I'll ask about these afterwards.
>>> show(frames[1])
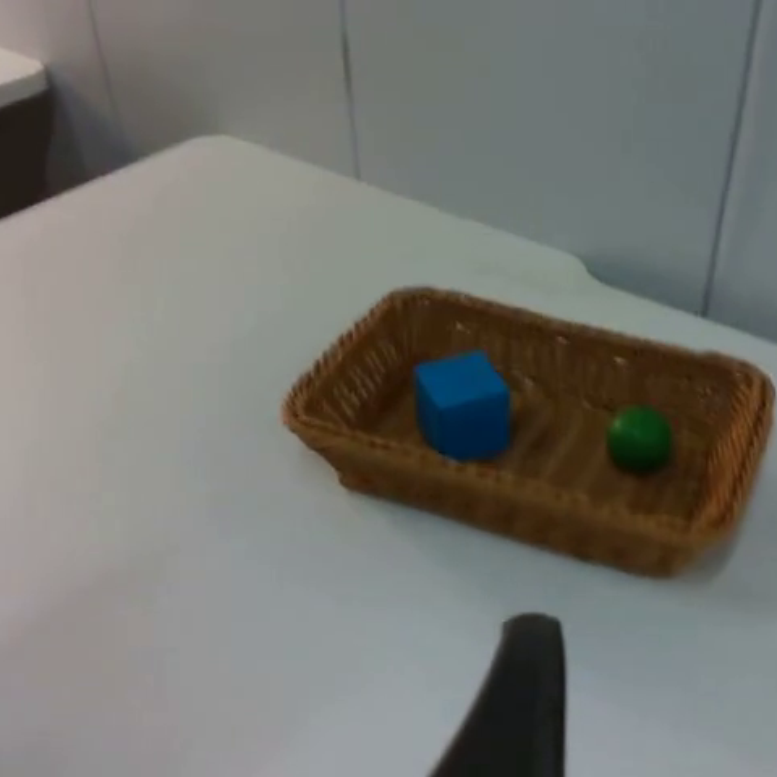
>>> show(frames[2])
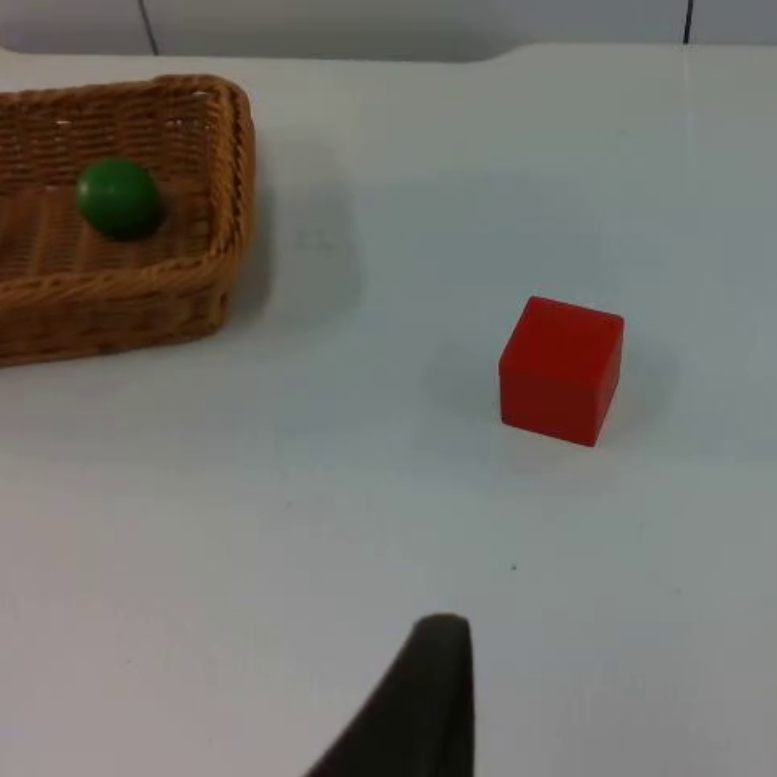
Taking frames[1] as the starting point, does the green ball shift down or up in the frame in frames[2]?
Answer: up
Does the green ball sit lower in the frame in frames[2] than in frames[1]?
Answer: no
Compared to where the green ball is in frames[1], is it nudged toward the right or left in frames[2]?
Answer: left
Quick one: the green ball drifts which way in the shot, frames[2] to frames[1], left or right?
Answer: right
